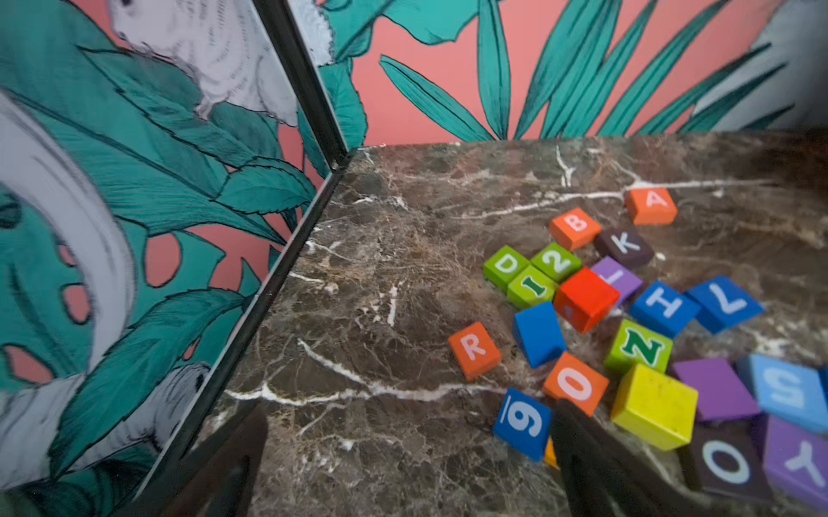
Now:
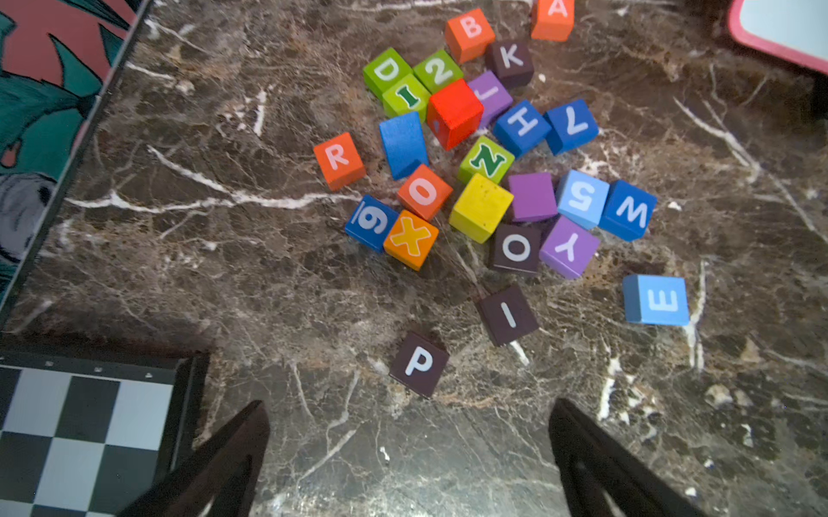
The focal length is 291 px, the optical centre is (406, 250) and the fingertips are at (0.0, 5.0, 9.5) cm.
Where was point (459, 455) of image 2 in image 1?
out of view
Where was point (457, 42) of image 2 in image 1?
[566, 236]
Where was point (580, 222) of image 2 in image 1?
[801, 423]
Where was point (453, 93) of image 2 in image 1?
[582, 282]
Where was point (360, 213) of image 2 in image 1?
[508, 410]
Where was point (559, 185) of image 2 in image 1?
[742, 372]
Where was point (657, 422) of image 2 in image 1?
out of view
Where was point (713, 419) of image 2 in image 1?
out of view
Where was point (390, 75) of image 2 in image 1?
[510, 268]
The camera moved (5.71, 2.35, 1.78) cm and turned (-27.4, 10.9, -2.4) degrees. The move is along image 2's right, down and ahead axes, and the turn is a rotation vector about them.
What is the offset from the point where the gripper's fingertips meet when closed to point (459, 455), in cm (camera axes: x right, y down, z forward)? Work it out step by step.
Match in image 1: out of view, so can't triangulate
Estimated depth ≈ 18.6 cm
Right of the camera ≈ 3.4 cm
Down from the camera ≈ 12.3 cm
From the fingertips = (right, down, depth) - fingertips = (3.4, 12.3, 18.6) - (0.0, 5.0, 9.5) = (3.4, 7.3, 9.1) cm
Between the fingers? no
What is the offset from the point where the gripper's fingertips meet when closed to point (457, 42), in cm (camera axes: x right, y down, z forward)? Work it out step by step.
Match in image 1: (566, 236)
Lens distortion: small
With the camera's turn undone = (566, 236) rotated by (27.4, -10.9, 2.4) degrees = (519, 96)
Disparity in x = 519 - 457 = 62 px
Pixels from centre = 519 - 406 = 113 px
Depth = (focal length * move right - pixels from centre * move ahead) / disparity = (291 * 5.71 - 113 * 1.78) / 62 = (1661.61 - 201.14) / 62 = 1460.47 / 62 = 23.6 cm
Right of the camera ≈ 4.1 cm
Down from the camera ≈ -15.9 cm
From the fingertips = (right, down, depth) - fingertips = (4.1, -15.9, 23.6) - (0.0, 5.0, 9.5) = (4.1, -20.9, 14.1) cm
Between the fingers? no
